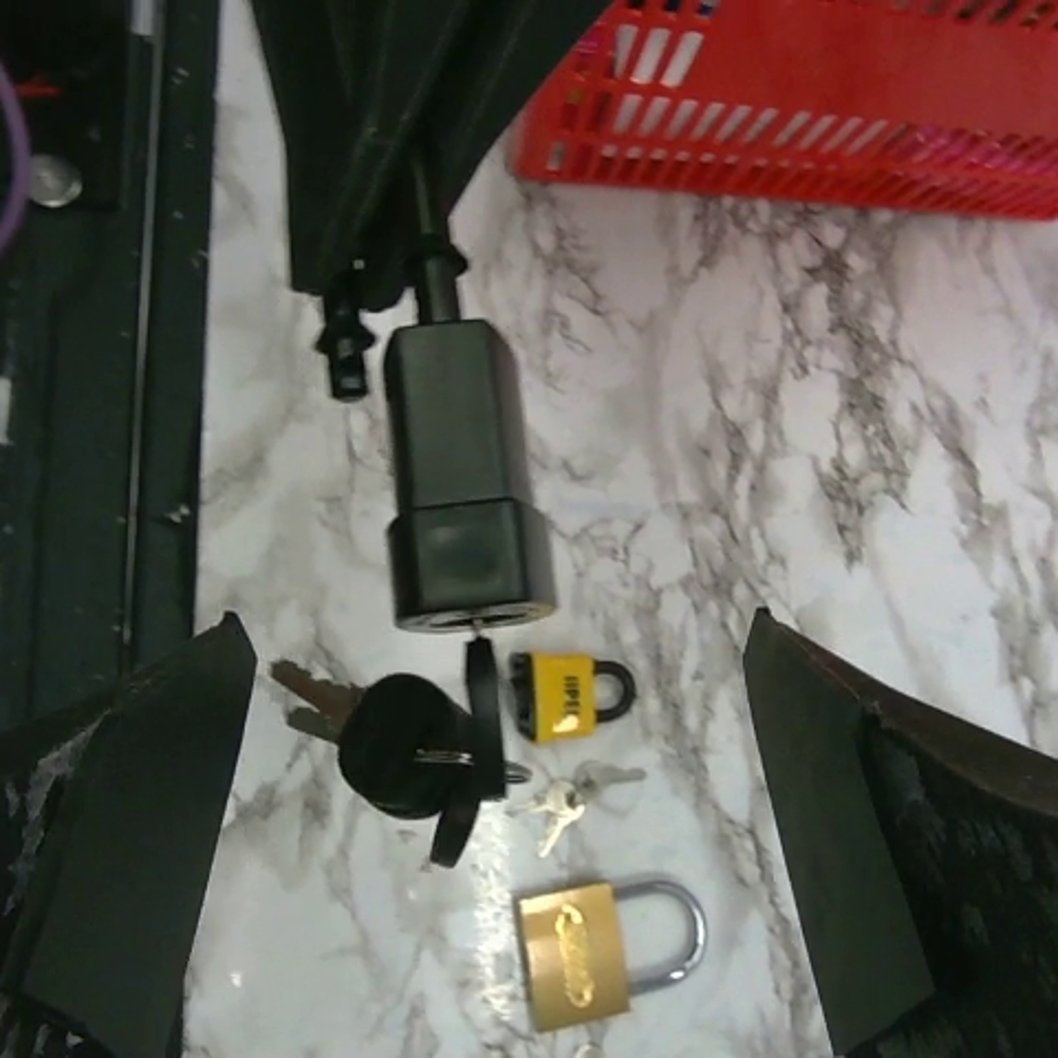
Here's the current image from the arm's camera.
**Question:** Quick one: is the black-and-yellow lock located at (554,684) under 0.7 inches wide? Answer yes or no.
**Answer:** no

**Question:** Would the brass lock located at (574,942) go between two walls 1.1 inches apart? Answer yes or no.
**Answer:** no

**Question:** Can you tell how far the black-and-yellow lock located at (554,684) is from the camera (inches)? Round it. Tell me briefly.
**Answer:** The depth is 18 inches.

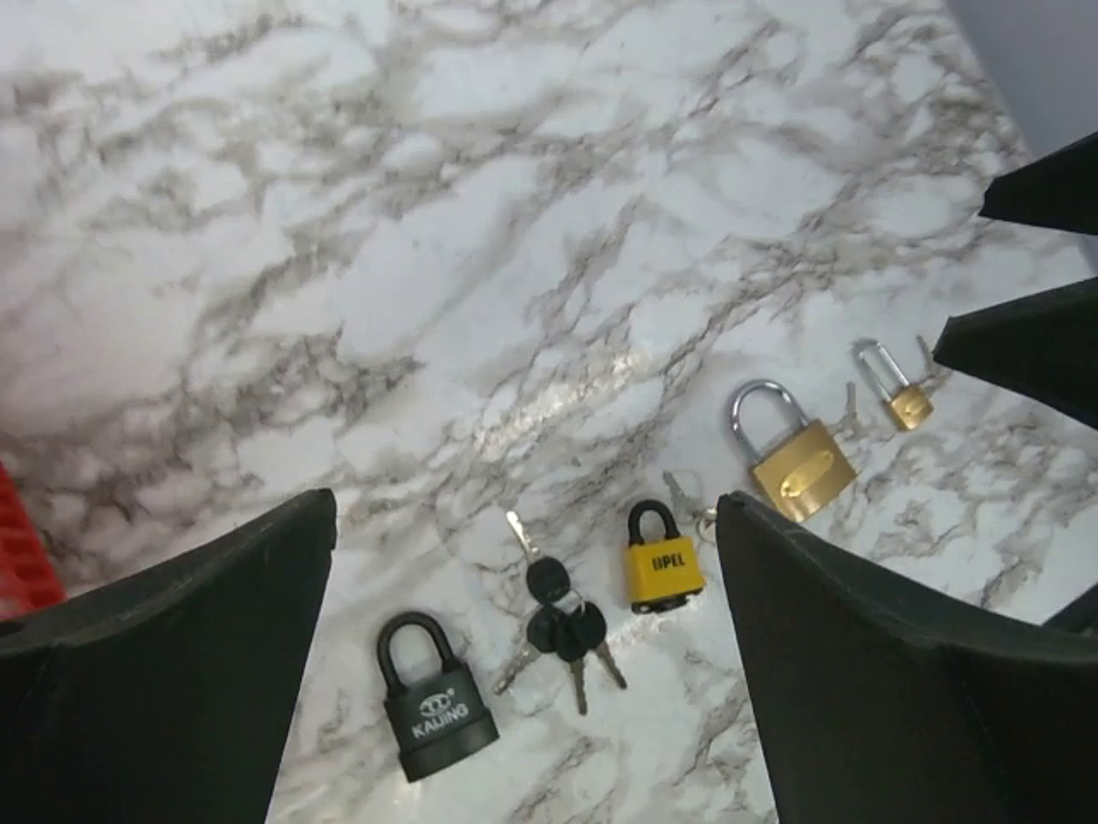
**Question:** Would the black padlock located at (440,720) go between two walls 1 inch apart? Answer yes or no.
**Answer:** no

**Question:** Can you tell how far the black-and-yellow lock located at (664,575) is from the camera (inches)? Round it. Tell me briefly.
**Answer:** The depth is 17 inches.

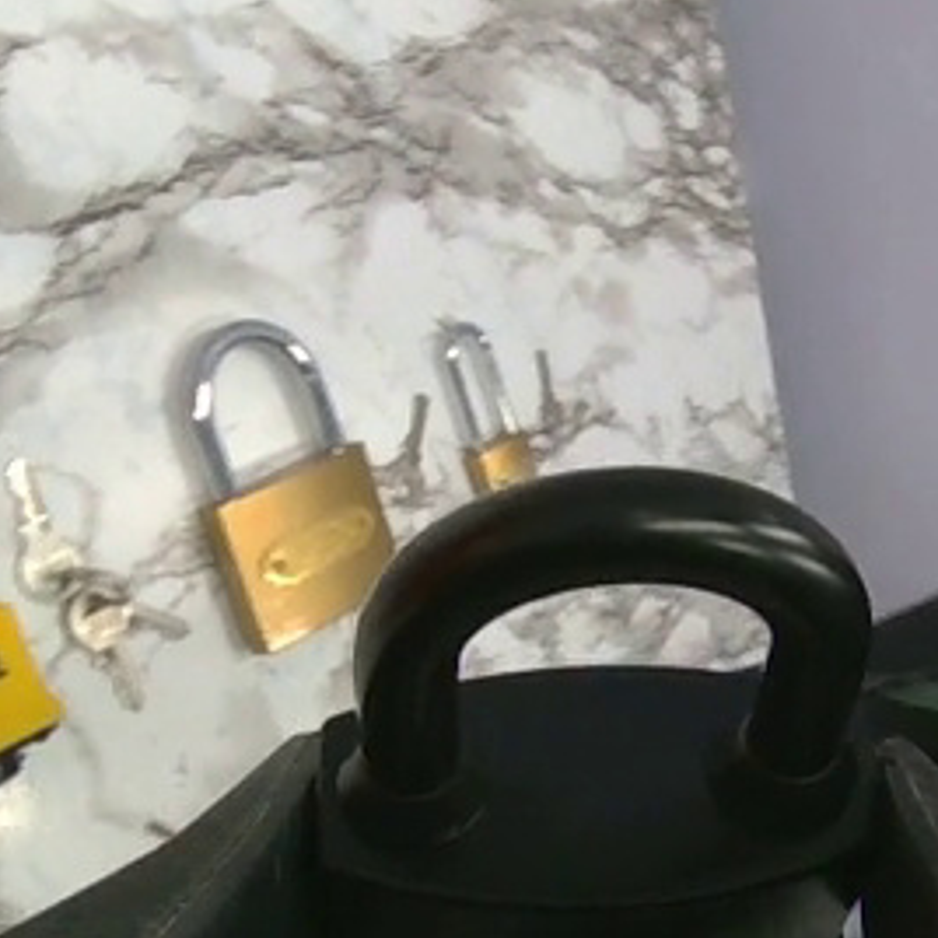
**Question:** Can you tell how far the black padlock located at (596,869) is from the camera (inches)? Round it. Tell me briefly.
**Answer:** The depth is 4 inches.

